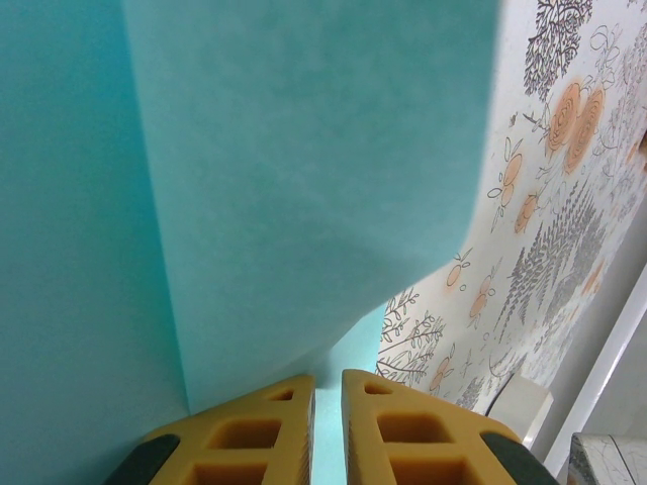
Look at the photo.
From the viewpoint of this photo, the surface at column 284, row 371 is 8.6cm away.
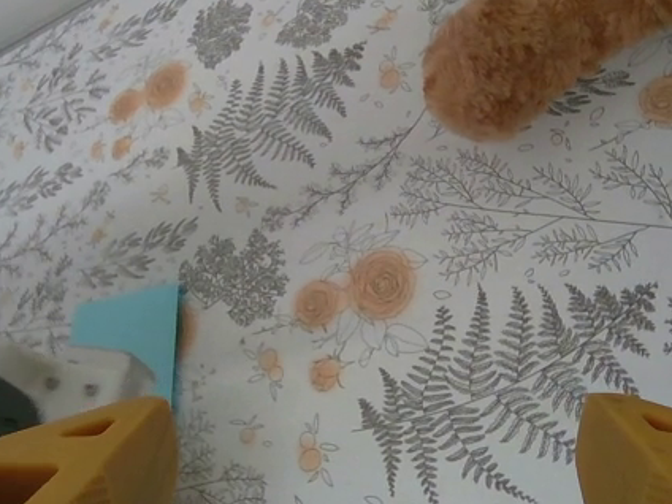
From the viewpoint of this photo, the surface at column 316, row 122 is 39.8cm away.
